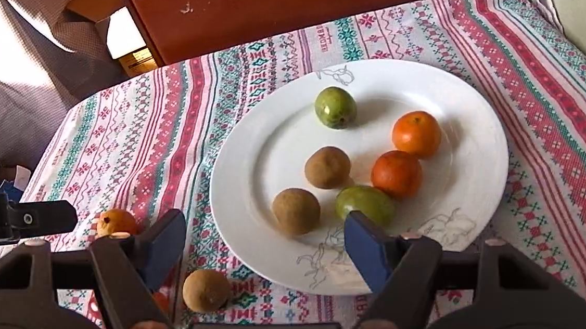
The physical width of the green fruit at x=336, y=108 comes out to 3.2 centimeters.
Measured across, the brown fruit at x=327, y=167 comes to 2.9 centimeters.
